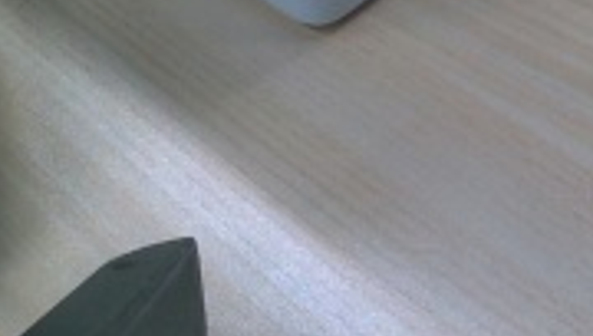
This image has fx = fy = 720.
Question: How far away from the viewer does point (x=354, y=314) sit?
A: 5.9 centimeters B: 10.5 centimeters
Answer: B

Question: How far away from the viewer does point (x=54, y=258) sit?
A: 3.1 centimeters B: 6.1 centimeters C: 11.9 centimeters D: 23.3 centimeters
Answer: C

Question: How far away from the viewer does point (x=229, y=18) sit?
A: 14.3 centimeters B: 8.8 centimeters
Answer: A

Question: How far away from the viewer does point (x=41, y=54) sit?
A: 14.4 centimeters B: 21.0 centimeters
Answer: A

Question: How far away from the viewer does point (x=383, y=90) sit?
A: 3.9 centimeters B: 12.8 centimeters C: 2.1 centimeters D: 7.0 centimeters
Answer: B

Question: How far away from the viewer does point (x=140, y=163) sit?
A: 18.0 centimeters B: 12.7 centimeters C: 25.5 centimeters D: 36.1 centimeters
Answer: B

Question: From this vantage point, how far off is point (x=107, y=21)?
A: 14.7 centimeters B: 8.0 centimeters
Answer: A

Question: So how far is point (x=354, y=314) from point (x=229, y=18)?
A: 14.5 centimeters B: 21.4 centimeters C: 6.6 centimeters D: 9.8 centimeters
Answer: C

